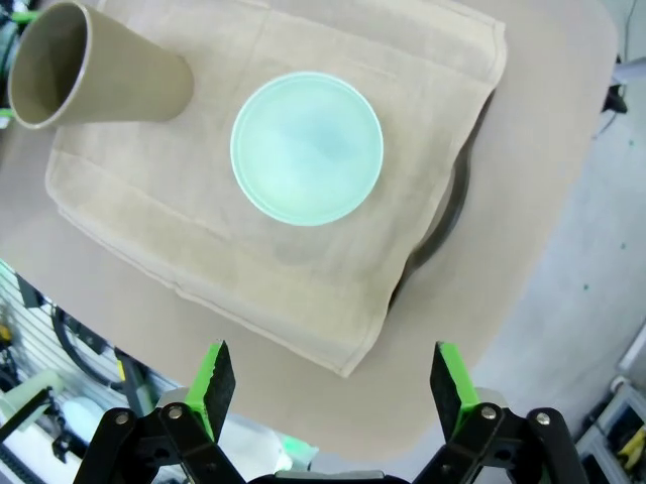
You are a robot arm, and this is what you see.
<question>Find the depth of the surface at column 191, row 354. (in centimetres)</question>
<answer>Depth: 38.8 cm.</answer>
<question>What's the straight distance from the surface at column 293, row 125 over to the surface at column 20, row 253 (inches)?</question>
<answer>Straight line: 17.4 in.</answer>
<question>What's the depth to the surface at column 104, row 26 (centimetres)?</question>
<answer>About 17.1 cm from the camera.</answer>
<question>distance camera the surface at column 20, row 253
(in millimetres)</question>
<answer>The depth is 397 mm.</answer>
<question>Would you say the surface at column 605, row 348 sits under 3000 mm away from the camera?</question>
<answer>yep</answer>
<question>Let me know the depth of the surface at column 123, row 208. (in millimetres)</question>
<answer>Estimated at 345 mm.</answer>
